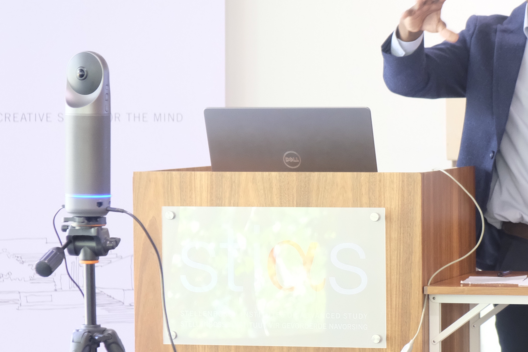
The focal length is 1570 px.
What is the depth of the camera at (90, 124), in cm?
255.8
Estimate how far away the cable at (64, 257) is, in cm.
258.0
